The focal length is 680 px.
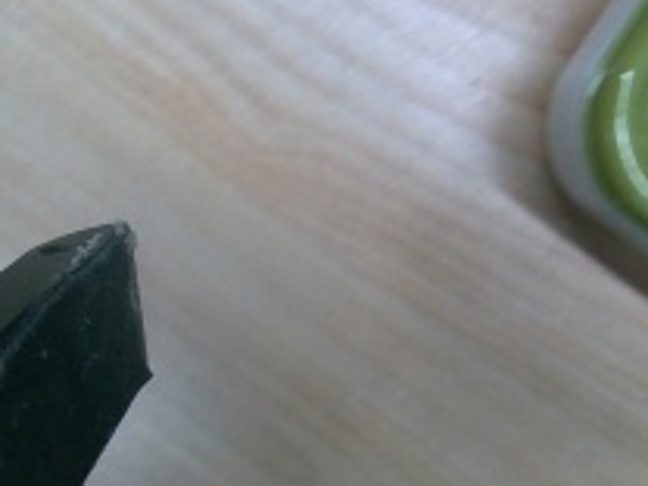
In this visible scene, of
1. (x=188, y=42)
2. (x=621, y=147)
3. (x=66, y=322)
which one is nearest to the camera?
(x=66, y=322)

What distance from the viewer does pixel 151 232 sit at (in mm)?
158

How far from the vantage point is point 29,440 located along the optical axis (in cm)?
7.2

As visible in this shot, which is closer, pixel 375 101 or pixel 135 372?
pixel 135 372

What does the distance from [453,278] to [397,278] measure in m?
0.014

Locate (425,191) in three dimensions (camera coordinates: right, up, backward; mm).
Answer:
(24, 12, -157)

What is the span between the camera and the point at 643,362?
16.5 cm

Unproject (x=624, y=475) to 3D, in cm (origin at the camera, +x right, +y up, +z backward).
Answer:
(7.8, -6.1, -16.9)

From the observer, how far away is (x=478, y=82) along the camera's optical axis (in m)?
0.154

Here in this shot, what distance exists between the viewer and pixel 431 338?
0.532 feet

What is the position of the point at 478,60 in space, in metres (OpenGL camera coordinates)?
(0.036, 0.042, -0.153)

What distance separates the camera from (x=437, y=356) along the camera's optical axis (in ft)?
0.535

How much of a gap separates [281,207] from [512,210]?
2.14 inches

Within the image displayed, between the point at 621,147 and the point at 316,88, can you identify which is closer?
the point at 621,147

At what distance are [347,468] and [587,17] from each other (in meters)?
0.123

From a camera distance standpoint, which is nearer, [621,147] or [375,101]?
[621,147]

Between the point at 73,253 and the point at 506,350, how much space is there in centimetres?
11.1

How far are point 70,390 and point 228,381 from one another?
8.5 cm

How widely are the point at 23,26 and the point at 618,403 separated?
0.164 metres

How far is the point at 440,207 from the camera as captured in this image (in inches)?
6.21

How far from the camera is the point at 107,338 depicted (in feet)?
0.290

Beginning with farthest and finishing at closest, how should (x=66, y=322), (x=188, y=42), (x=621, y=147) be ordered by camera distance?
(x=188, y=42)
(x=621, y=147)
(x=66, y=322)

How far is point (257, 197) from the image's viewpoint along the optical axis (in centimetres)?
15.7
